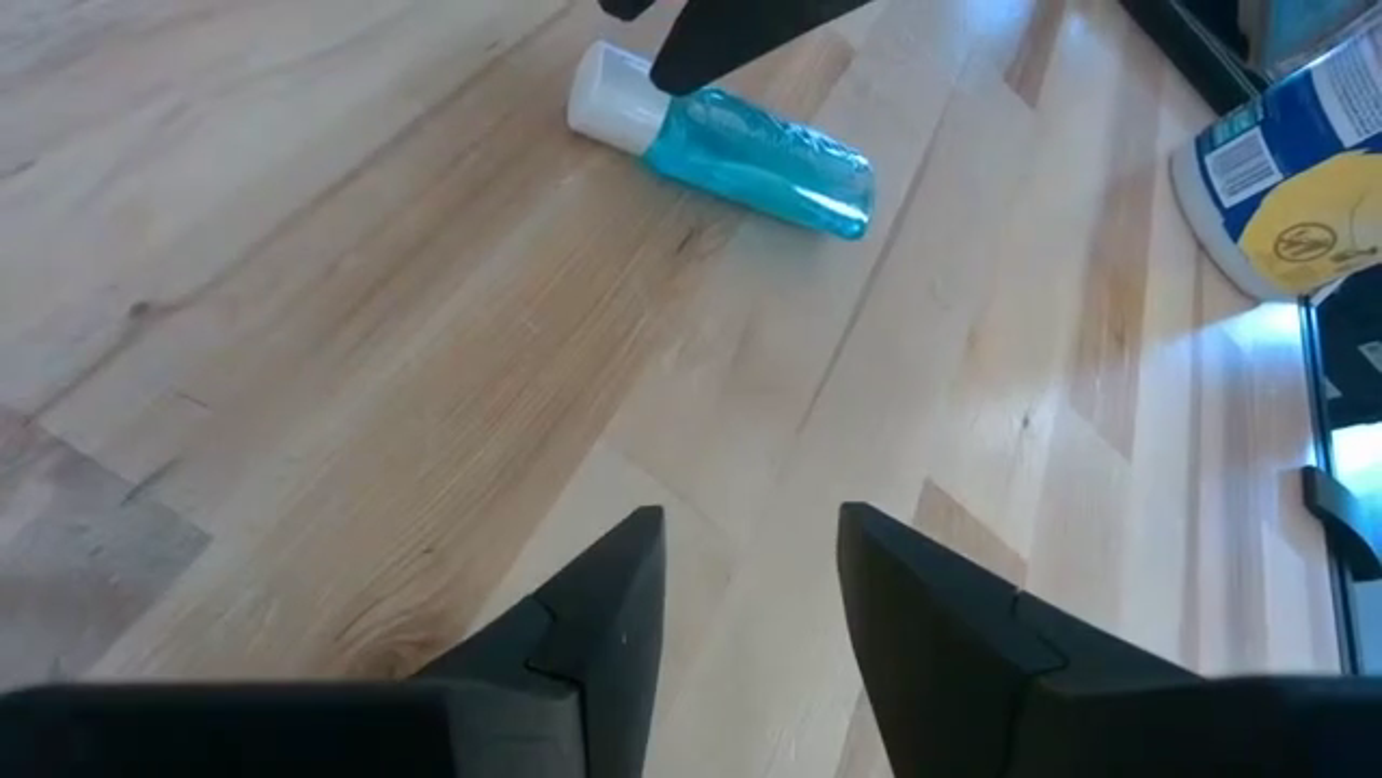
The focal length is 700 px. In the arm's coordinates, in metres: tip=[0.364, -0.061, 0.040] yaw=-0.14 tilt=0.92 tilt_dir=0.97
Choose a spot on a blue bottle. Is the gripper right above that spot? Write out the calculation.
Blue bottle: at (707, 139)
Going straight down, the gripper lands at: (624, 574)
Gap right in the picture: about 0.008 m
Gap up in the picture: about 0.108 m
Picture right, in the arm's axes = (cos(yaw), sin(yaw)) = (cos(-0.14), sin(-0.14)) = (0.990, -0.140)
Picture up, in the arm's axes = (-sin(yaw), cos(yaw)) = (0.140, 0.990)
Move = gap right * picture right + gap up * picture up = 0.008 * (0.990, -0.140) + 0.108 * (0.140, 0.990) = (0.023, 0.106) m
New position = tip + move = (0.364, -0.061) + (0.023, 0.106) = (0.387, 0.045) m
Distance to move = sqrt(0.023^2 + 0.106^2) = 0.108 m
Lined up (within 0.02 m)? 0.108 >= 0.02, so no
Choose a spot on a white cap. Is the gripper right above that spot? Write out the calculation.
White cap: at (616, 106)
Going straight down, the gripper lands at: (624, 574)
Gap right in the picture: about -0.016 m
Gap up in the picture: about 0.110 m
Picture right, in the arm's axes = (cos(yaw), sin(yaw)) = (cos(-0.14), sin(-0.14)) = (0.990, -0.140)
Picture up, in the arm's axes = (-sin(yaw), cos(yaw)) = (0.140, 0.990)
Move = gap right * picture right + gap up * picture up = -0.016 * (0.990, -0.140) + 0.110 * (0.140, 0.990) = (0.000, 0.111) m
New position = tip + move = (0.364, -0.061) + (0.000, 0.111) = (0.364, 0.050) m
Distance to move = sqrt(0.000^2 + 0.111^2) = 0.111 m
Lined up (within 0.02 m)? 0.111 >= 0.02, so no
